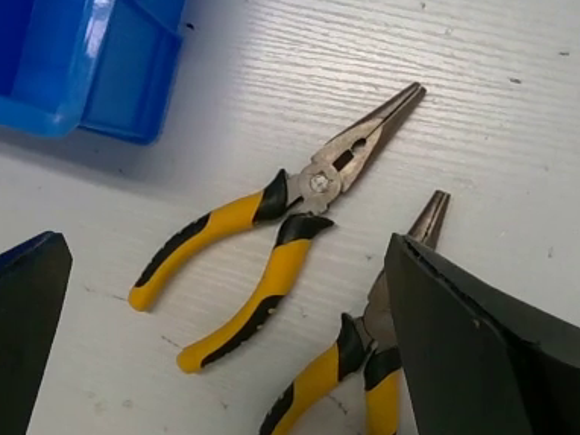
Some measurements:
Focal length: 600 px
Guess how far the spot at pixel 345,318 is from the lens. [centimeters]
26.9
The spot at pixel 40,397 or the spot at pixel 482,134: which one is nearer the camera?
spot at pixel 482,134
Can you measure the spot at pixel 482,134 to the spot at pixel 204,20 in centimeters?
13.9
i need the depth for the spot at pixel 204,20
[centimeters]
28.2
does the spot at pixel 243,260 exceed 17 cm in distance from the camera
yes
